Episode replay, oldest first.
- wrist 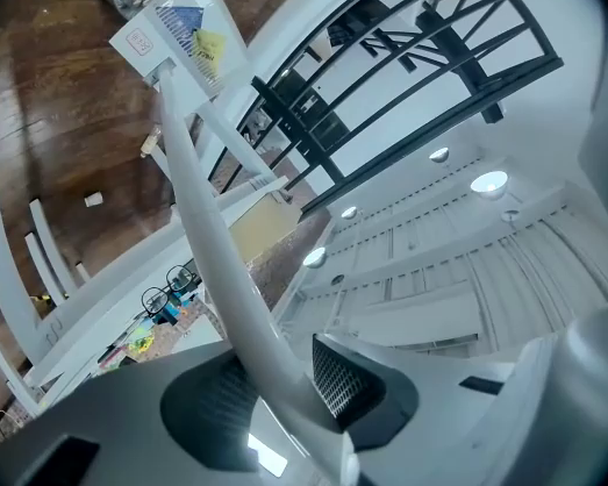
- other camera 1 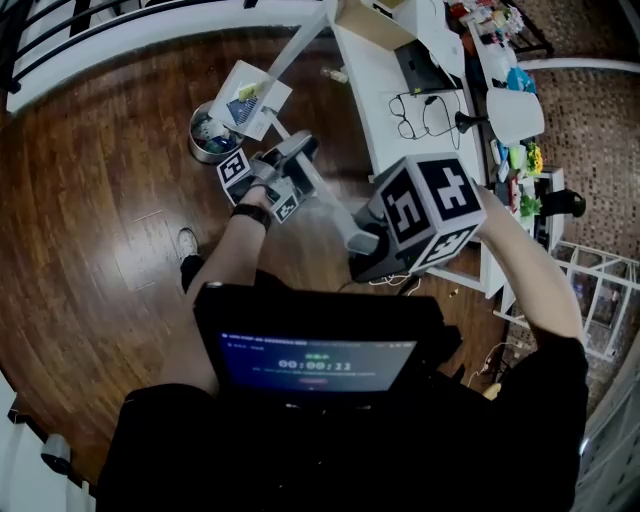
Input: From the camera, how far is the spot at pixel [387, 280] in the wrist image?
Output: Around 10.3 feet.
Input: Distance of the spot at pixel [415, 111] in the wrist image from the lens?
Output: Around 11.1 feet.
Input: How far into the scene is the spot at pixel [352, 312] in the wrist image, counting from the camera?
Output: Around 10.3 feet.
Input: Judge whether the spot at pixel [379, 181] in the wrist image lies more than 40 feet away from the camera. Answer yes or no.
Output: No.
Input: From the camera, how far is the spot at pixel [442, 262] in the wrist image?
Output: Around 8.0 feet.
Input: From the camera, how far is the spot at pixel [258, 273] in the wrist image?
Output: Around 12.3 feet.
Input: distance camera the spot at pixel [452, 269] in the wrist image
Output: Around 7.4 feet.
